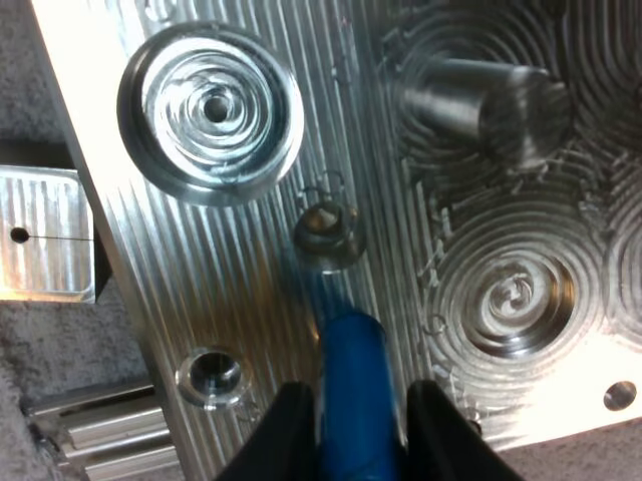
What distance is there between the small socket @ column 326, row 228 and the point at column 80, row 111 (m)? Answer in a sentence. As the crow flies, the small socket @ column 326, row 228 to the point at column 80, row 111 is 0.061 metres.
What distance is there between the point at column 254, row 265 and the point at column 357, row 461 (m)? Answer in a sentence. As the crow flies, the point at column 254, row 265 to the point at column 357, row 461 is 0.066 metres.
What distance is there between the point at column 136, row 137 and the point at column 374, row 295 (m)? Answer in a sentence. As the crow flies, the point at column 136, row 137 to the point at column 374, row 295 is 0.069 metres.
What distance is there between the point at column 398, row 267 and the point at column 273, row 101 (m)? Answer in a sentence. As the crow flies, the point at column 398, row 267 to the point at column 273, row 101 is 0.052 metres.
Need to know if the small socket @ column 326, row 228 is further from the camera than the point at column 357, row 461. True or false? True
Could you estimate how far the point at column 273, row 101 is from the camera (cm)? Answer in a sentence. Along the camera's viewing axis, the point at column 273, row 101 is 14.0 centimetres out.
